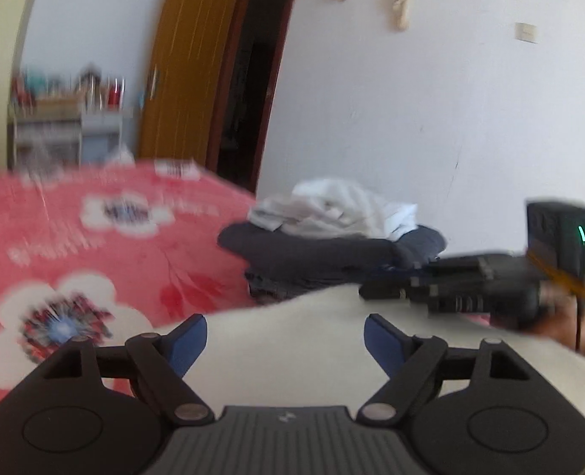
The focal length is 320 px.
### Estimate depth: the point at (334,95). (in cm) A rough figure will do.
162

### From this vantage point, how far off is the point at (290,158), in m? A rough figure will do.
1.93

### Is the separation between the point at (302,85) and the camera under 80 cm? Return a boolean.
False

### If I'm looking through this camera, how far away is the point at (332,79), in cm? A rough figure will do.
161

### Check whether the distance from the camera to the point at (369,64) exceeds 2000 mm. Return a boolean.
False

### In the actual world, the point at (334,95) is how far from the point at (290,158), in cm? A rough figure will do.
49

